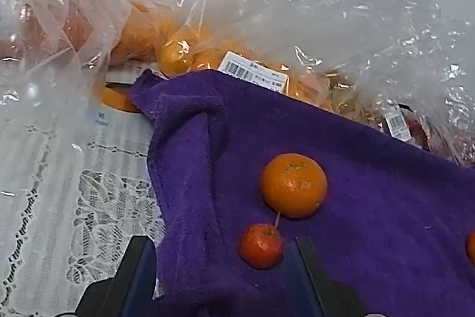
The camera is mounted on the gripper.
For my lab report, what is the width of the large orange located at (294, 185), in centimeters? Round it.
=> 4 cm.
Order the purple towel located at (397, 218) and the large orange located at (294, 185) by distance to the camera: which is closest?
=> The large orange.
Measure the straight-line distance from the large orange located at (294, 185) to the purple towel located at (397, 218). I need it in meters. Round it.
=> 0.12 m.
